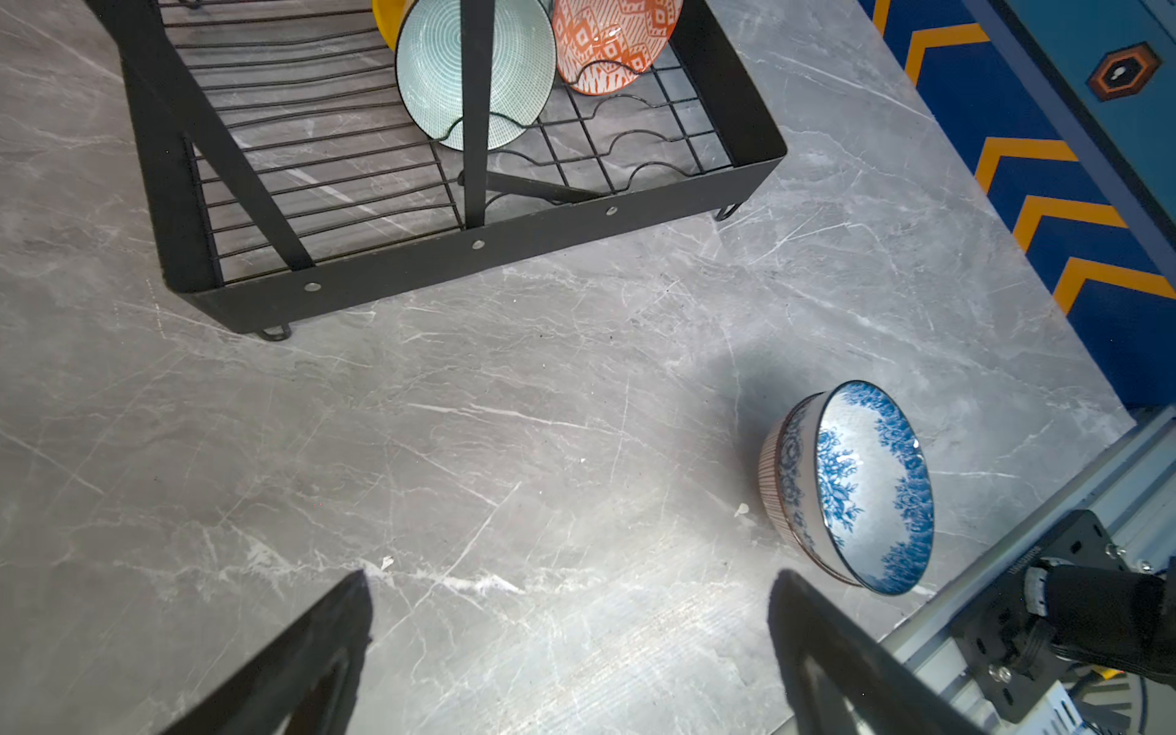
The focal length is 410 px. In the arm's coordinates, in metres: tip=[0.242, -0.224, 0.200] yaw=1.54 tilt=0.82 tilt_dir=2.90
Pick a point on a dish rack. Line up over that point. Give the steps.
Dish rack: at (316, 210)
Where the gripper would land: (503, 541)
Error right in the picture ≈ -0.147 m
Error up in the picture ≈ 0.213 m
Picture right, in the arm's axes = (cos(yaw), sin(yaw)) = (cos(1.54), sin(1.54)) = (0.031, 1.000)
Picture up, in the arm's axes = (-sin(yaw), cos(yaw)) = (-1.000, 0.031)
Move = error right · picture right + error up · picture up = -0.147 · (0.031, 1.000) + 0.213 · (-1.000, 0.031) = (-0.218, -0.140) m
New position = tip + move = (0.242, -0.224) + (-0.218, -0.140) = (0.024, -0.364) m
Distance to move = √((-0.218)² + (-0.140)²) = 0.259 m
Lined up before moving (within 0.02 m)? 0.259 ≥ 0.02, so no
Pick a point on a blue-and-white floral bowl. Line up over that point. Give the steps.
Blue-and-white floral bowl: at (843, 465)
Where the gripper would land: (503, 541)
Error right in the picture ≈ 0.244 m
Error up in the picture ≈ 0.047 m
Picture right, in the arm's axes = (cos(yaw), sin(yaw)) = (cos(1.54), sin(1.54)) = (0.031, 1.000)
Picture up, in the arm's axes = (-sin(yaw), cos(yaw)) = (-1.000, 0.031)
Move = error right · picture right + error up · picture up = 0.244 · (0.031, 1.000) + 0.047 · (-1.000, 0.031) = (-0.039, 0.245) m
New position = tip + move = (0.242, -0.224) + (-0.039, 0.245) = (0.203, 0.021) m
Distance to move = √((-0.039)² + 0.245²) = 0.248 m
Lined up before moving (within 0.02 m)? 0.248 ≥ 0.02, so no
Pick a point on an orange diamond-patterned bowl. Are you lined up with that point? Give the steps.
Orange diamond-patterned bowl: at (610, 34)
Where the gripper would land: (503, 541)
Error right in the picture ≈ 0.073 m
Error up in the picture ≈ 0.402 m
Picture right, in the arm's axes = (cos(yaw), sin(yaw)) = (cos(1.54), sin(1.54)) = (0.031, 1.000)
Picture up, in the arm's axes = (-sin(yaw), cos(yaw)) = (-1.000, 0.031)
Move = error right · picture right + error up · picture up = 0.073 · (0.031, 1.000) + 0.402 · (-1.000, 0.031) = (-0.400, 0.085) m
New position = tip + move = (0.242, -0.224) + (-0.400, 0.085) = (-0.158, -0.139) m
Distance to move = √((-0.400)² + 0.085²) = 0.409 m
Lined up (within 0.02 m)? 0.409 ≥ 0.02, so no
